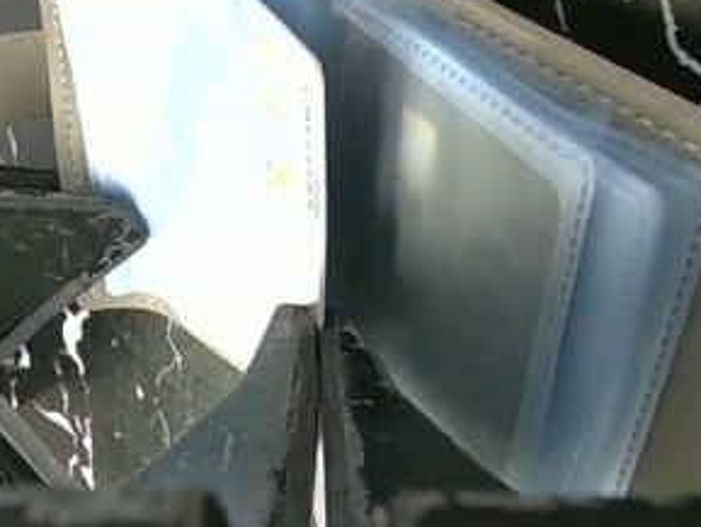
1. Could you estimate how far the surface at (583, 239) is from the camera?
I'd estimate 0.12 metres.
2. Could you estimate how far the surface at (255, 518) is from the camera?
I'd estimate 0.07 metres.
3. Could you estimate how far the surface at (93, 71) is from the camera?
I'd estimate 0.19 metres.
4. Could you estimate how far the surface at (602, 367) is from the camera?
I'd estimate 0.12 metres.
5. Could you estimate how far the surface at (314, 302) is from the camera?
I'd estimate 0.14 metres.
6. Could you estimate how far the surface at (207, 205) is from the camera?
I'd estimate 0.18 metres.
